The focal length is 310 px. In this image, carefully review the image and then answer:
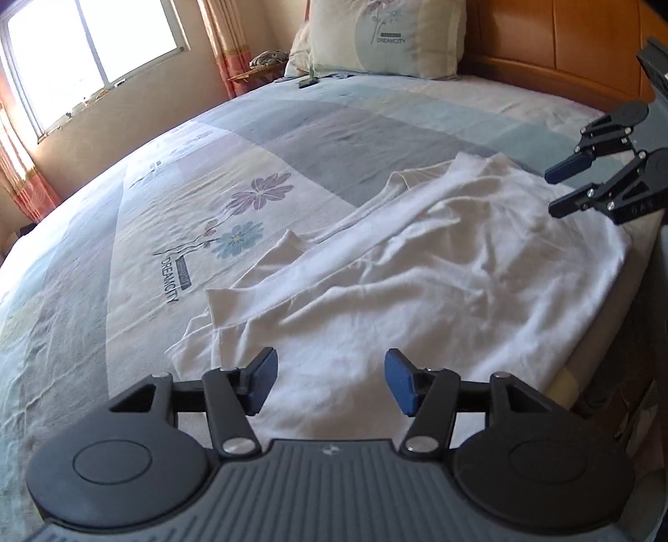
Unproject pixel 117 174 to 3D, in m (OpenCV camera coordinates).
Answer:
(-0.796, -0.401, 0.910)

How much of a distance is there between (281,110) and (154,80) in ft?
5.994

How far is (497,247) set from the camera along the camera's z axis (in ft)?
0.814

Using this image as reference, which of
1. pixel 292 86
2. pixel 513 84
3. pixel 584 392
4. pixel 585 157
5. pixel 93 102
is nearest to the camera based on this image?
pixel 584 392

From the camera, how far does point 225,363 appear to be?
0.223 metres

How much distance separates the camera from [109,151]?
1774 mm

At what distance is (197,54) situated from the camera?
5.738 feet

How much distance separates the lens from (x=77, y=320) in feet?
1.124

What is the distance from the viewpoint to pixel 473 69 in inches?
29.25

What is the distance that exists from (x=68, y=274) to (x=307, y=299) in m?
0.538

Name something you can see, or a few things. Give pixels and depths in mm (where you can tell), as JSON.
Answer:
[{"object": "bed", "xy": [104, 316], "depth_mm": 330}, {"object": "white shirt", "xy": [417, 267], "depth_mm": 249}, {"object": "window", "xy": [84, 54]}, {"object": "wooden headboard", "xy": [563, 45]}, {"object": "pillow", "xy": [388, 37], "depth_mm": 723}]

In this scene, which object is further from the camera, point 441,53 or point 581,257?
point 441,53

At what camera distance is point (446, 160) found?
391 millimetres

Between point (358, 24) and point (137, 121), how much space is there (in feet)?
6.240

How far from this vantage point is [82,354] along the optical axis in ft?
0.957

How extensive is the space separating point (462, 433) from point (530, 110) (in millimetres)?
657

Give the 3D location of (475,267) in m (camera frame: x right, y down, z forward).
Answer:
(0.120, -0.012, 0.238)

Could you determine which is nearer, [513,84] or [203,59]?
[513,84]
